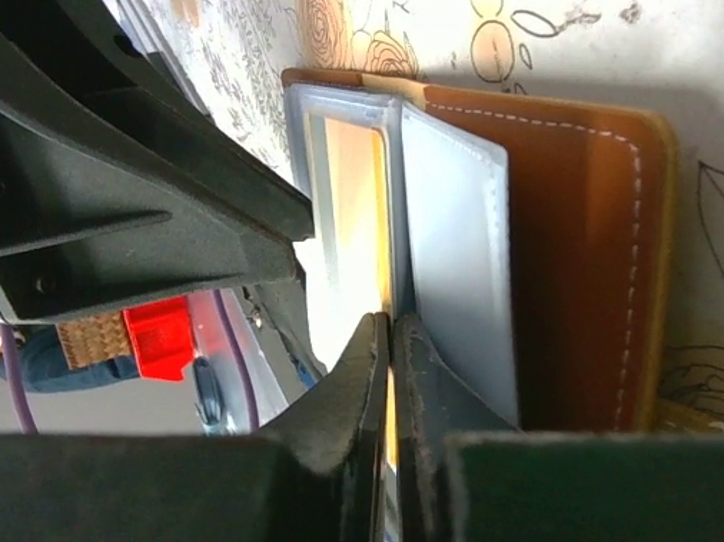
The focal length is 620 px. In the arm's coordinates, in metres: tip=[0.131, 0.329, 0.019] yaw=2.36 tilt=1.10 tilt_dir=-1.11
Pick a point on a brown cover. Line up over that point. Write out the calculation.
Brown cover: at (590, 152)
Where the gripper would land: (443, 306)
Gap right in the image: about 0.043 m
Gap up in the image: about 0.060 m
Image right, in the arm's axes = (cos(yaw), sin(yaw)) = (cos(2.36), sin(2.36)) = (-0.710, 0.704)
Image up, in the arm's axes = (-sin(yaw), cos(yaw)) = (-0.704, -0.710)
Move = gap right * image right + gap up * image up = 0.043 * (-0.710, 0.704) + 0.060 * (-0.704, -0.710) = (-0.073, -0.012) m
Goal = tip + move = (0.131, 0.329) + (-0.073, -0.012) = (0.058, 0.317) m
Distance to move = sqrt((-0.073)^2 + (-0.012)^2) = 0.074 m
Lined up to begin with (within 0.02 m)? 0.074 >= 0.02, so no
